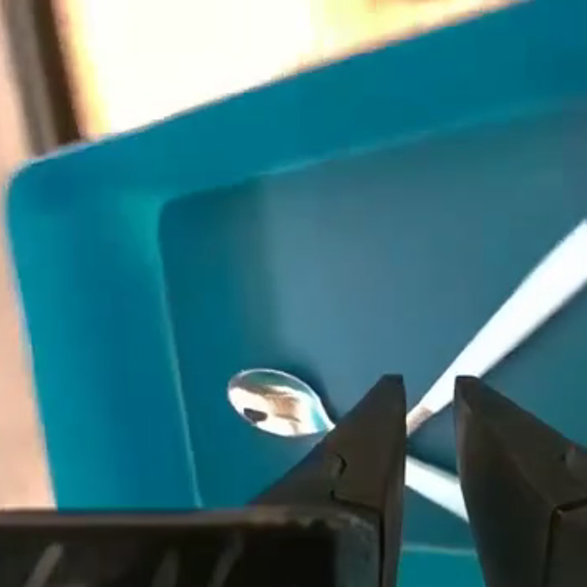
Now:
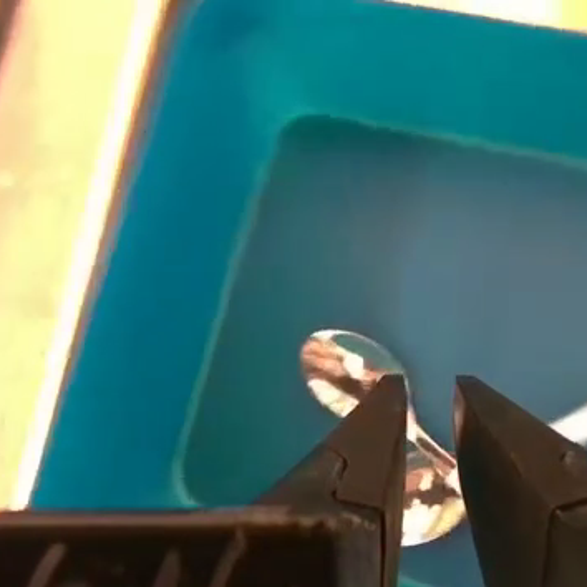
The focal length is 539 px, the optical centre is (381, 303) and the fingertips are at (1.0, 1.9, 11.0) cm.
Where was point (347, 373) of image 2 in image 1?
[274, 402]
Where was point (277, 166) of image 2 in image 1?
[164, 244]
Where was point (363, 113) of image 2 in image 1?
[210, 181]
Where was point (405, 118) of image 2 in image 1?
[243, 170]
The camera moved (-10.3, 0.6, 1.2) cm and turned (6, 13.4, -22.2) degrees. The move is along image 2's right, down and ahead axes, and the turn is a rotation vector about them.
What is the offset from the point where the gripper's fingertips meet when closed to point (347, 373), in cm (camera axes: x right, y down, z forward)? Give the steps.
Match in image 1: (274, 402)
Lens distortion: small
Without the rotation = (274, 402) rotated by (-6, -13.4, 22.2) degrees = (87, 392)
Parallax in x = 87 - 347 = -260 px
Pixels from centre = 87 - 381 = -294 px
Depth = (focal length * move right - pixels from centre * move ahead) / parallax = (539 * (-10.3) - (-294) * 1.2) / (-260) = (-5551.7 - (-352.8)) / (-260) = -5198.9 / (-260) = 20.0 cm
Right of the camera = (x - centre x) * depth / focal length = (347 - 381) * 20.0 / 539 = -1.3 cm
Down from the camera = (y - centre y) * depth / focal length = (373 - 303) * 20.0 / 539 = 2.6 cm
From the fingertips = (right, down, depth) - fingertips = (-1.3, 2.6, 20.0) - (1.0, 1.9, 11.0) = (-2.3, 0.7, 9.0) cm
If I closed now, would that point be between the fingertips? no
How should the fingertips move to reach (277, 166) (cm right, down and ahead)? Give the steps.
Match in image 1: (164, 244)
Lens distortion: small
Without the rotation = (164, 244) rotated by (-6, -13.4, 22.2) degrees = (41, 184)
Parallax in x = 41 - 277 = -236 px
Pixels from centre = 41 - 381 = -340 px
Depth = (focal length * move right - pixels from centre * move ahead) / parallax = (539 * (-10.3) - (-340) * 1.2) / (-236) = (-5551.7 - (-408)) / (-236) = -5143.7 / (-236) = 21.8 cm
Right of the camera = (x - centre x) * depth / focal length = (277 - 381) * 21.8 / 539 = -4.2 cm
Down from the camera = (y - centre y) * depth / focal length = (166 - 303) * 21.8 / 539 = -5.5 cm
From the fingertips = (right, down, depth) - fingertips = (-4.2, -5.5, 21.8) - (1.0, 1.9, 11.0) = (-5.2, -7.4, 10.8) cm
If I closed now, would that point be between the fingertips? no
